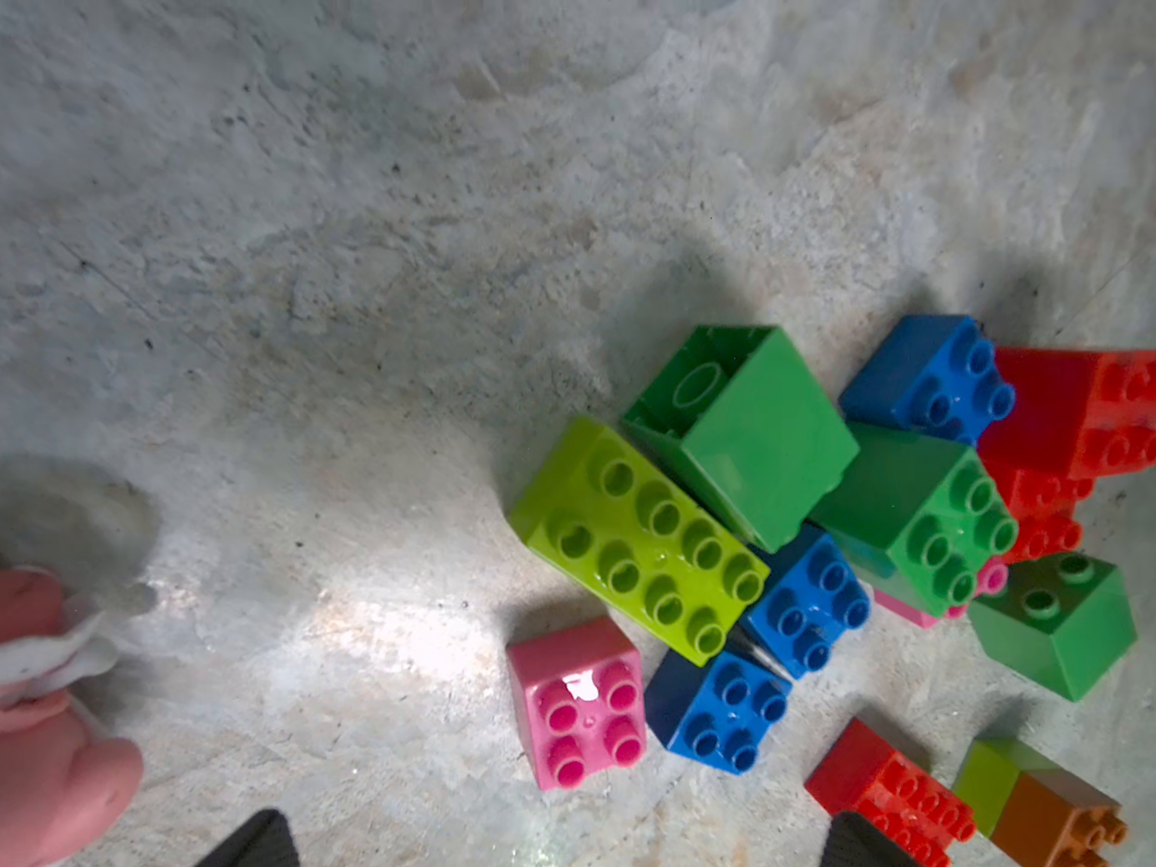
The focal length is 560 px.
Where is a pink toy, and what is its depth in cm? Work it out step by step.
Location: (576, 669)
Edge pixels: (518, 724), (640, 685)
Size in the image = √((640 - 518)² + (724 - 685)²) = 128 px
Real size ≈ 3.2 cm
Depth = focal length · real size / size in the image = 560 · 3.2 / 128 = 14.0 cm
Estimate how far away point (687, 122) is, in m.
0.129
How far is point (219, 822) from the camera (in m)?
0.139
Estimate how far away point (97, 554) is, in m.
0.115
